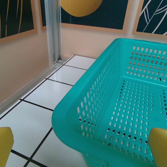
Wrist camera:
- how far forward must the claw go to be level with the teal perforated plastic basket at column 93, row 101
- The teal perforated plastic basket at column 93, row 101: 4.1 in.
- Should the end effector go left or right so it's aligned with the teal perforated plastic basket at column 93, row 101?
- Right, no doubt.
